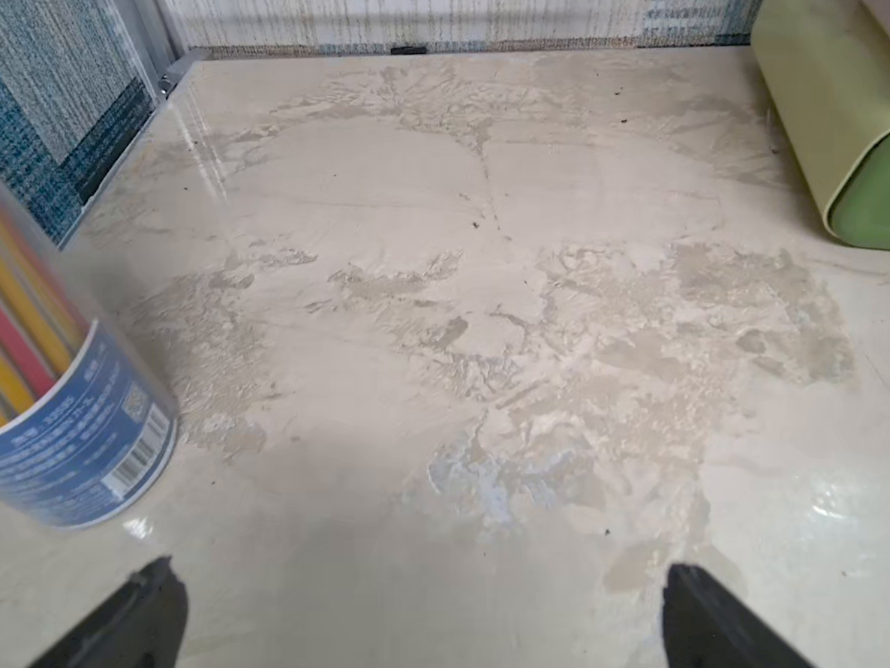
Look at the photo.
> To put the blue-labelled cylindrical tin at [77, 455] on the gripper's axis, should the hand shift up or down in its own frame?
In the gripper frame, the vertical direction toward the blue-labelled cylindrical tin at [77, 455] is down.
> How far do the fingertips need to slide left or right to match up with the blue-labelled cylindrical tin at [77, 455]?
Centering the tool tip on the blue-labelled cylindrical tin at [77, 455] calls for a sideways translation of 0.121 metres left.
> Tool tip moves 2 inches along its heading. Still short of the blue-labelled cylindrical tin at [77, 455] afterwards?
Yes
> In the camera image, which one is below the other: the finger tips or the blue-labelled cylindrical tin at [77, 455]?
The finger tips appear below the blue-labelled cylindrical tin at [77, 455] in the camera image.
